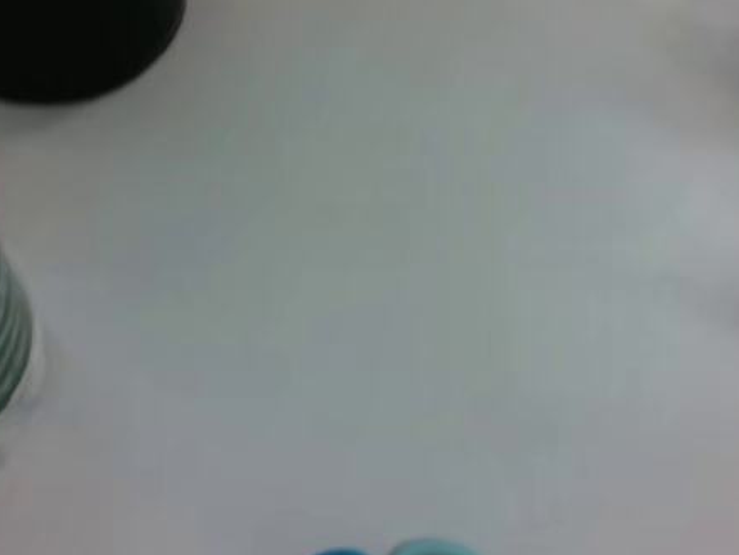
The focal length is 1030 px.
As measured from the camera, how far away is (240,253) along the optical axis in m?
0.268

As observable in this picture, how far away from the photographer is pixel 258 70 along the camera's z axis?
0.969ft

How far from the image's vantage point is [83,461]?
0.786 ft

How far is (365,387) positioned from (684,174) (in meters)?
0.110

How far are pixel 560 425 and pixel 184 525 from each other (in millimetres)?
94

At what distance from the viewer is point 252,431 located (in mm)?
247

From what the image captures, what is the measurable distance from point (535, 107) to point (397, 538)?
0.130 meters

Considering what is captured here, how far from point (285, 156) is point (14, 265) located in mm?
78

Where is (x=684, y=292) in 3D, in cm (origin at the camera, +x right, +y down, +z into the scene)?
(8.1, 0.4, 27.6)

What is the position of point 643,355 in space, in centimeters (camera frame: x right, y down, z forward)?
(6.9, 2.0, 26.6)

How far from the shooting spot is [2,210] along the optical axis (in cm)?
26.7

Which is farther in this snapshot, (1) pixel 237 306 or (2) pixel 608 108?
(2) pixel 608 108

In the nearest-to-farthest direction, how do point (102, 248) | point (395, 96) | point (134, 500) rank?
1. point (134, 500)
2. point (102, 248)
3. point (395, 96)

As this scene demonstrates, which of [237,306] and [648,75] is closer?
[237,306]

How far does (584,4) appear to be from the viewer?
0.319 meters

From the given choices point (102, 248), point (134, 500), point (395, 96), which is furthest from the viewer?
point (395, 96)

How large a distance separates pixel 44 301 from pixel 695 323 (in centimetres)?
16.6

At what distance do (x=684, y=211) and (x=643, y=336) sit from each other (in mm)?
40

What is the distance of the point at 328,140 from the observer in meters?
0.286

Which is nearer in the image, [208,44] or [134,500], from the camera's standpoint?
[134,500]

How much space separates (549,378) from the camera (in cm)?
26.1

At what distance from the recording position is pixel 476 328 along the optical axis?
26.5cm

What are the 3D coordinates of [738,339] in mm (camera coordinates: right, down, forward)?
(93, 16, 271)
